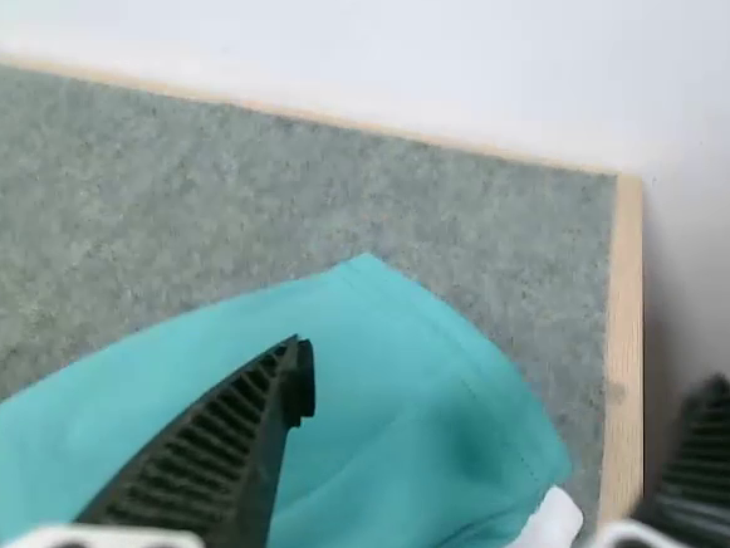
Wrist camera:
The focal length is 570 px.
the depth at the surface at column 312, row 180? In cm, please. Use a full sentence. Answer: From the lens, the surface at column 312, row 180 is about 37.8cm away.
Camera distance of the surface at column 342, row 229? In cm, please. Use a full sentence. Answer: The distance from the camera to the surface at column 342, row 229 is 34.5cm.
distance camera the surface at column 552, row 338
In cm, please. Use a full sentence. Answer: Relative to the camera, the surface at column 552, row 338 sits at a depth of 28.8cm.
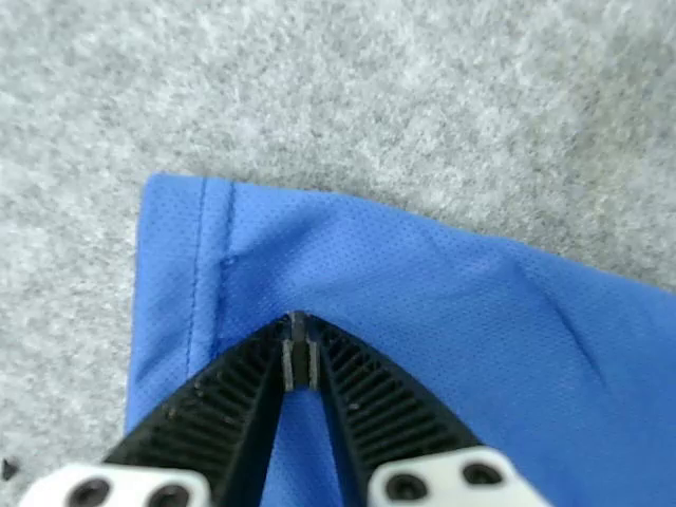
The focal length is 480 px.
the depth at the surface at column 442, row 217? In cm, please. Use a full sentence. Answer: From the lens, the surface at column 442, row 217 is about 11.4cm away.
Camera distance of the surface at column 592, row 54? In cm, please. Use a full sentence. Answer: The distance from the camera to the surface at column 592, row 54 is 10.8cm.
distance camera the surface at column 423, row 40
In cm, please. Use a full sentence. Answer: Relative to the camera, the surface at column 423, row 40 sits at a depth of 10.7cm.
